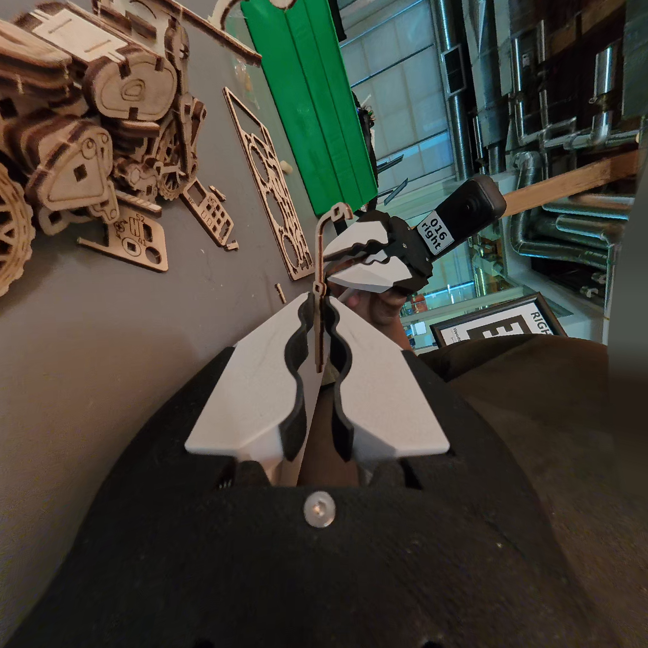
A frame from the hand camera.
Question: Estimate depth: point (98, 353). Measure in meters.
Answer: 0.084

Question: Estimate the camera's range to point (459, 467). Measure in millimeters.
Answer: 61

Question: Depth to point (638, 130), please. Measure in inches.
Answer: 78.7

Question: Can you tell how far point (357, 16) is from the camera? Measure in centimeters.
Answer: 465.0

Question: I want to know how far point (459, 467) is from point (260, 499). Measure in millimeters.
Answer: 43

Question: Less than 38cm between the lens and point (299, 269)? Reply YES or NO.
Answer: YES

